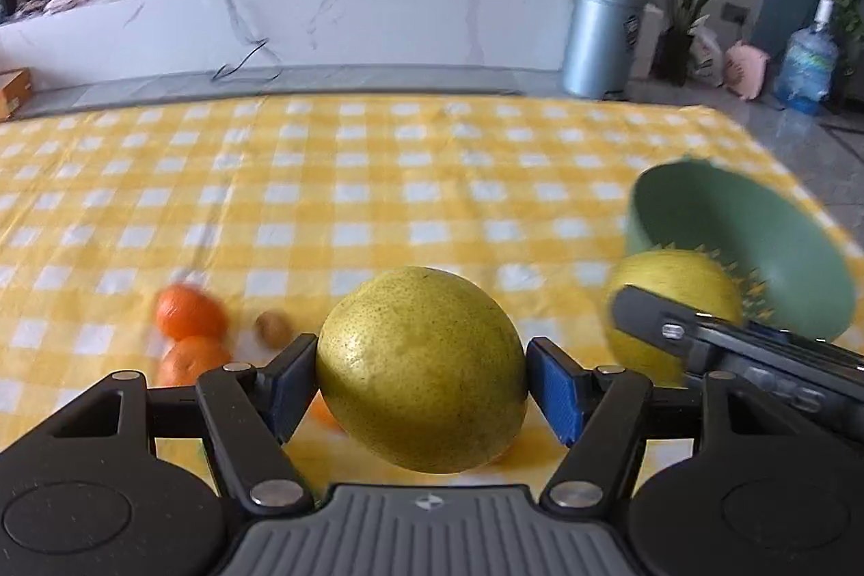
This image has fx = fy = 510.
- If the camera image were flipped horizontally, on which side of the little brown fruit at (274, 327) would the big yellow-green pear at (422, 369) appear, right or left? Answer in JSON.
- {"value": "left"}
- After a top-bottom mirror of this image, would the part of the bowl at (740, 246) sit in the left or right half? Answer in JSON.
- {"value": "right"}
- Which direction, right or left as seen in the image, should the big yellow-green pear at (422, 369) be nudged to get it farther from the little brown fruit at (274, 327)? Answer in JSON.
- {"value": "right"}
